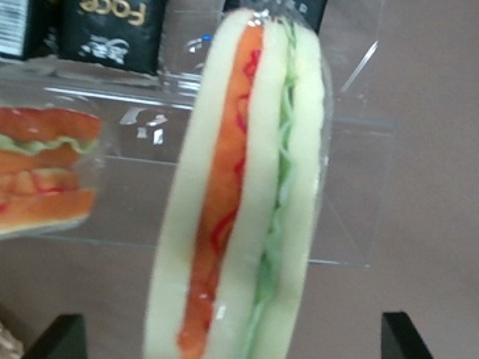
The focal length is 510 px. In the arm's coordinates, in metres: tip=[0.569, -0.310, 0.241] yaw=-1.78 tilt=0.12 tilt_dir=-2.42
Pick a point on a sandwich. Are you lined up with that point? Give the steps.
Sandwich: at (240, 209)
Spot straight below the gripper: (237, 305)
Offset right in the picture: about 0.002 m
Offset up in the picture: about 0.024 m
Picture right, in the arm's axes = (cos(yaw), sin(yaw)) = (cos(-1.78), sin(-1.78)) = (-0.208, -0.978)
Picture up, in the arm's axes = (-sin(yaw), cos(yaw)) = (0.978, -0.208)
Move = offset right * picture right + offset up * picture up = 0.002 * (-0.208, -0.978) + 0.024 * (0.978, -0.208) = (0.023, -0.007) m
Target = tip + move = (0.569, -0.310) + (0.023, -0.007) = (0.592, -0.317) m
Length of the move = sqrt(0.023^2 + (-0.007)^2) = 0.024 m
Lined up (within 0.02 m)? 0.024 >= 0.02, so no
